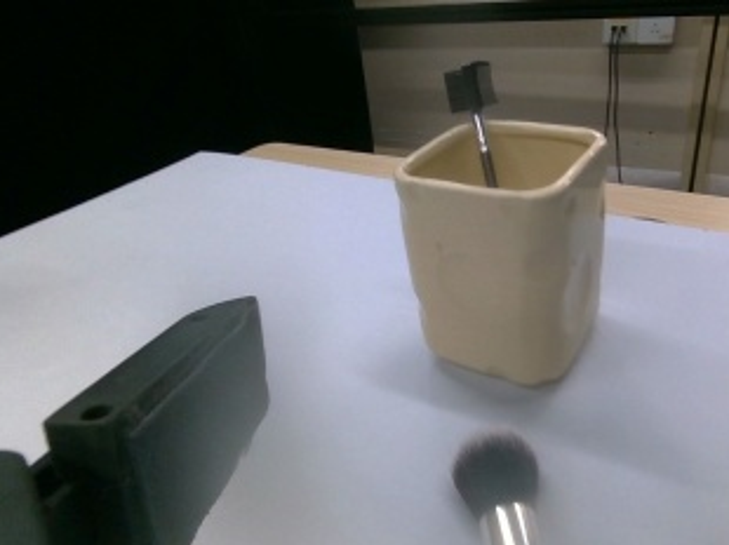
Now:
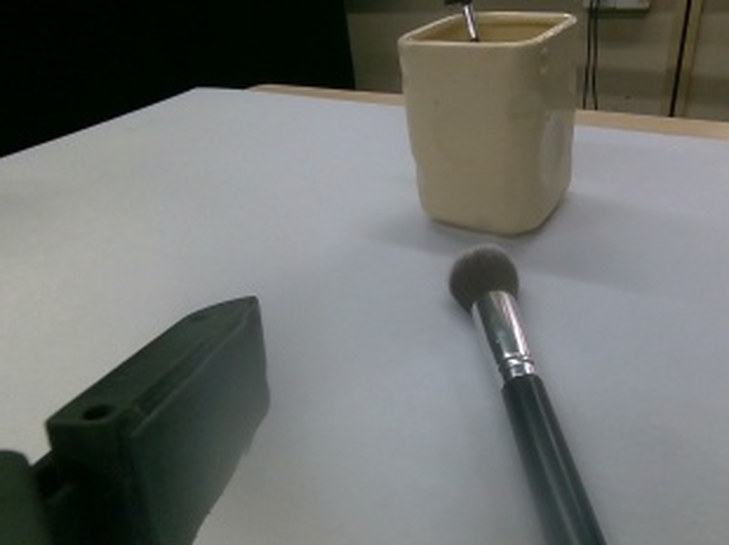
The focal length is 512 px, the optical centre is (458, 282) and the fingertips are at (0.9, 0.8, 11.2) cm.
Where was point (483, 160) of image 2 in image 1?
[495, 311]
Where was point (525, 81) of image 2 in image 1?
[546, 233]
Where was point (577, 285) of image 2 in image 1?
[608, 468]
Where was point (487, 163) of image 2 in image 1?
[501, 315]
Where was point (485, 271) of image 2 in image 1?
[496, 469]
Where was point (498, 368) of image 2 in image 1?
out of view
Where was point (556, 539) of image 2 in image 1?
out of view
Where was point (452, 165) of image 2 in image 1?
[460, 311]
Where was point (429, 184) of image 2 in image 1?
[433, 326]
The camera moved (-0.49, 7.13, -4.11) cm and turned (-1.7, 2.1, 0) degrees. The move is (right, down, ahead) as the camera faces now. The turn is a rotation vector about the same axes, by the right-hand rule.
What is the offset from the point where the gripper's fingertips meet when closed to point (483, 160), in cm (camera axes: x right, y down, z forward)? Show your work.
In image 1: (495, 311)
Lens distortion: small
Without the rotation = (495, 311) rotated by (1.7, -2.1, 0) degrees = (476, 296)
Disparity in y = 296 - 160 = 136 px
Pixels from centre = 296 - 282 = 14 px
Depth = (focal length * move down - pixels from centre * move ahead) / disparity = (512 * 7.13 - 14 * (-4.11)) / 136 = (3650.56 - (-57.54)) / 136 = 3708.1 / 136 = 27.3 cm
Right of the camera = (x - centre x) * depth / focal length = (483 - 458) * 27.3 / 512 = 1.3 cm
Down from the camera = (y - centre y) * depth / focal length = (160 - 282) * 27.3 / 512 = -6.5 cm
Offset = (right, down, depth) - fingertips = (1.3, -6.5, 27.3) - (0.9, 0.8, 11.2) = (0.4, -7.3, 16.1) cm
Would the fingertips close on that exact spot? no
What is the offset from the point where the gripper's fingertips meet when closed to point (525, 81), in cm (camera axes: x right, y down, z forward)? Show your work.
In image 1: (546, 233)
Lens distortion: small
Without the rotation = (546, 233) rotated by (1.7, -2.1, 0) degrees = (527, 218)
Disparity in y = 218 - 81 = 137 px
Pixels from centre = 218 - 282 = -64 px
Depth = (focal length * move down - pixels from centre * move ahead) / disparity = (512 * 7.13 - (-64) * (-4.11)) / 137 = (3650.56 - 263.04) / 137 = 3387.52 / 137 = 24.7 cm
Right of the camera = (x - centre x) * depth / focal length = (525 - 458) * 24.7 / 512 = 3.2 cm
Down from the camera = (y - centre y) * depth / focal length = (81 - 282) * 24.7 / 512 = -9.7 cm
Offset = (right, down, depth) - fingertips = (3.2, -9.7, 24.7) - (0.9, 0.8, 11.2) = (2.3, -10.5, 13.5) cm
Would the fingertips close on that exact spot? no
